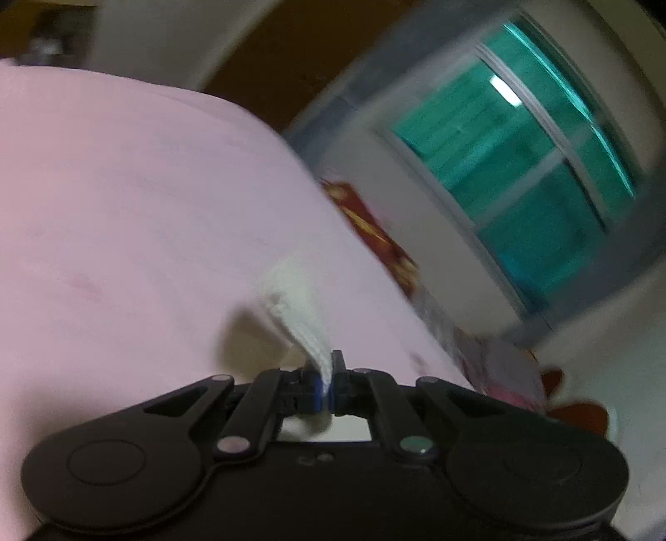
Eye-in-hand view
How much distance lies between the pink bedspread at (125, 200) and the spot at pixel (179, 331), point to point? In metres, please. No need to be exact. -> It comes to 0.11 meters.
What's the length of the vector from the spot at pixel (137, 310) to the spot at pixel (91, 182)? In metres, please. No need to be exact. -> That's roughly 0.11 meters.
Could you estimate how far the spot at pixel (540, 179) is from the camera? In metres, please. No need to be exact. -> Approximately 1.49 meters.
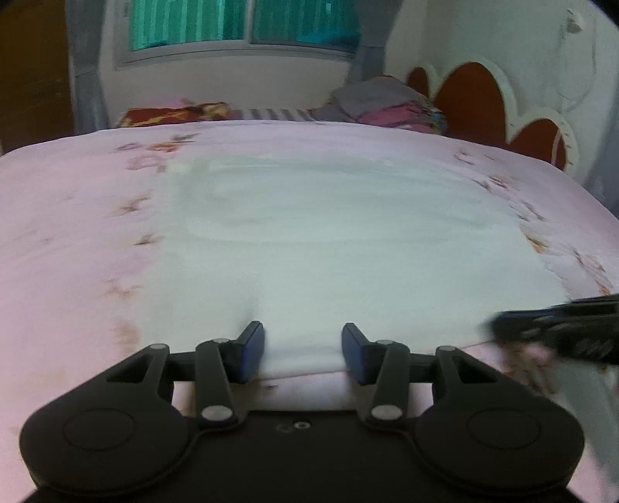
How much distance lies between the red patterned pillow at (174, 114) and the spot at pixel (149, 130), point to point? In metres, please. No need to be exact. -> It comes to 0.91 meters.
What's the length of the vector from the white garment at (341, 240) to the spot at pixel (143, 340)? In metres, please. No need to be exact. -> That's roughly 0.16 meters.
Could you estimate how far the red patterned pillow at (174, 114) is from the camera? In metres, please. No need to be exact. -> Approximately 1.12 meters.
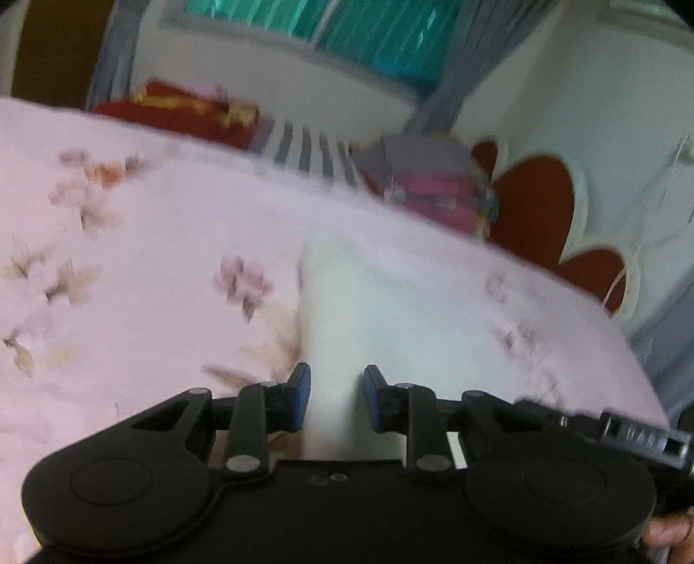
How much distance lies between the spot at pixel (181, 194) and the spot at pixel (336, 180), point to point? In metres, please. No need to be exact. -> It comes to 1.02 meters.
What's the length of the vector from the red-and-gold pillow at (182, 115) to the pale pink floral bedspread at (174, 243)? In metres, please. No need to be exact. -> That's roughly 0.95 meters.
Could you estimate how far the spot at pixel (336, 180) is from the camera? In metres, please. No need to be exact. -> Approximately 1.24 meters.
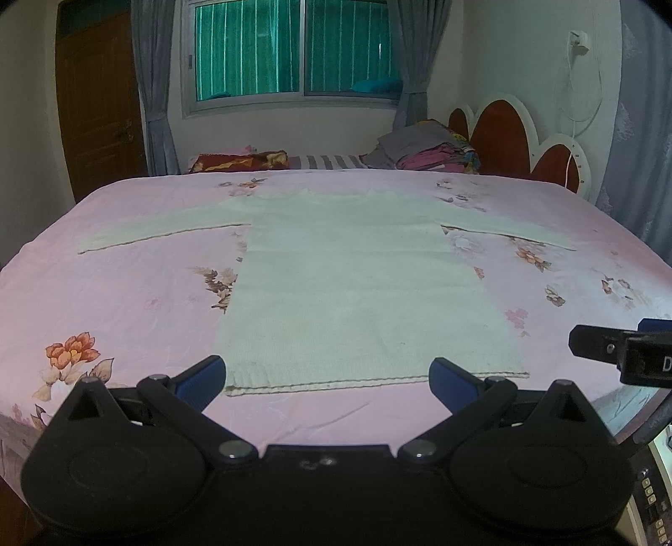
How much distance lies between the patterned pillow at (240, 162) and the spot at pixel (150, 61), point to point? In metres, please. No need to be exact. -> It comes to 1.08 meters.
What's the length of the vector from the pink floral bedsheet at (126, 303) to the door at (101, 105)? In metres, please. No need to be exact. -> That's roughly 2.40 meters.
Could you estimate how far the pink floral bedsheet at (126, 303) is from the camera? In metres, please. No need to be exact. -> Approximately 0.33 meters.
